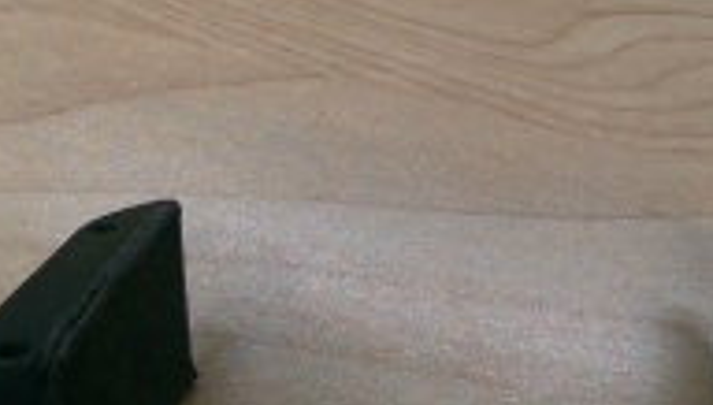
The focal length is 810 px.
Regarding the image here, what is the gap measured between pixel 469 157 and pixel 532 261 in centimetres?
1.9

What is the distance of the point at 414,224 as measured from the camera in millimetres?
117

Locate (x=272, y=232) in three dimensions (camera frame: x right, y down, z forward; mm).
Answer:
(-12, 4, 117)

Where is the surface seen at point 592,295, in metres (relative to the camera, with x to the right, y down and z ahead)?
(0.033, 0.013, 0.111)

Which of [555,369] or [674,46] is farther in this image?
[674,46]

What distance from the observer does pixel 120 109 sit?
0.13 metres

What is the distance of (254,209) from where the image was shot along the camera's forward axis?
0.12 m

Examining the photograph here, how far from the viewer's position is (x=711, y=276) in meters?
0.11

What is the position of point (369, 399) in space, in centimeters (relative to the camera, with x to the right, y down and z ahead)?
(0.2, 2.5, 10.5)

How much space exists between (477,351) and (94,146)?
65 millimetres

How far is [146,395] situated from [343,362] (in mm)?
33

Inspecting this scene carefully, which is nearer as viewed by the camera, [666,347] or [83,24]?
[666,347]

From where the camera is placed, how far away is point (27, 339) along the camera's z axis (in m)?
0.07

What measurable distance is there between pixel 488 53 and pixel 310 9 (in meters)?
0.03

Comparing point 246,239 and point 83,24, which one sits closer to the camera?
point 246,239

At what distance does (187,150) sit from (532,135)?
0.174ft

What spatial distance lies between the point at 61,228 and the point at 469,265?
0.06 metres

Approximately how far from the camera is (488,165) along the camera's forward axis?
0.399 ft

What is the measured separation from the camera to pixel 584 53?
0.430 ft

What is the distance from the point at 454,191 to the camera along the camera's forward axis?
11.9 cm

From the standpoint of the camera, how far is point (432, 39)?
5.26 inches
